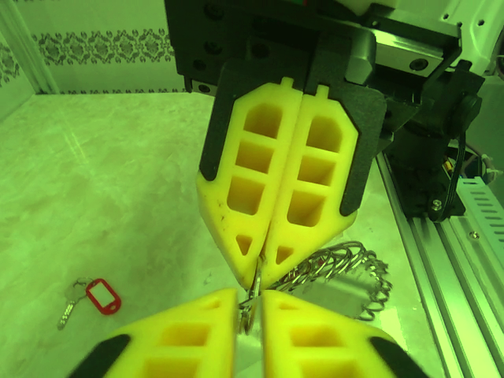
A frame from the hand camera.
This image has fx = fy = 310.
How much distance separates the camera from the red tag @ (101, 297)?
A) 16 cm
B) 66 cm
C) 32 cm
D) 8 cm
C) 32 cm
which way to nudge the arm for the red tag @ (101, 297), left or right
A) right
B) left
B) left
